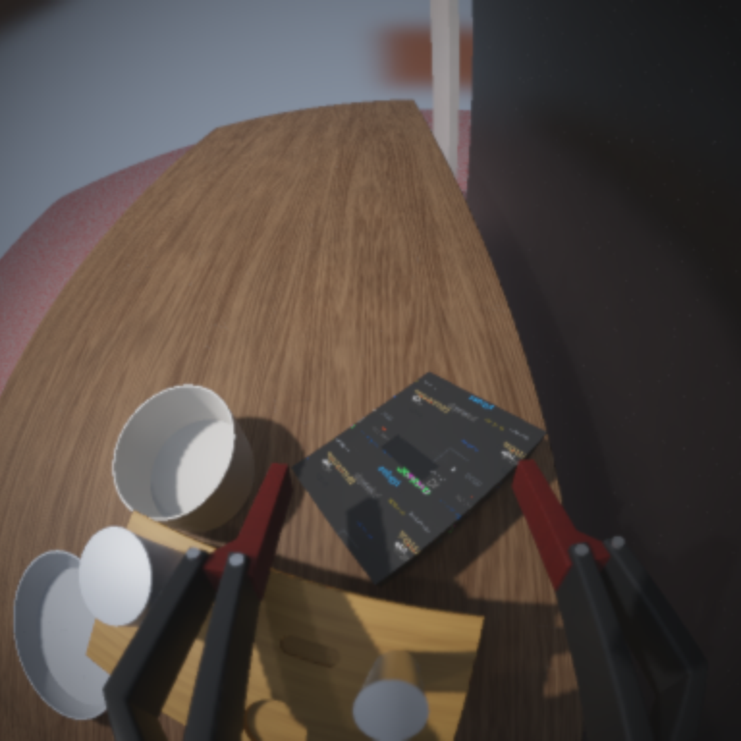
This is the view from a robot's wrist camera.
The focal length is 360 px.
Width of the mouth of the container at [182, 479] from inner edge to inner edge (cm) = 8.3
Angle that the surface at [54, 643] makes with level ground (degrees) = 0
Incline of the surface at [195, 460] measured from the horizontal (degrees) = 0
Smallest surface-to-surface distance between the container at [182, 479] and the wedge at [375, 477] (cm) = 2.3
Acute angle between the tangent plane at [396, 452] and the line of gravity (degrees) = 66
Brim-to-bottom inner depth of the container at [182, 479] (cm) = 3.7
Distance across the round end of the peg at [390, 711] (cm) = 1.6
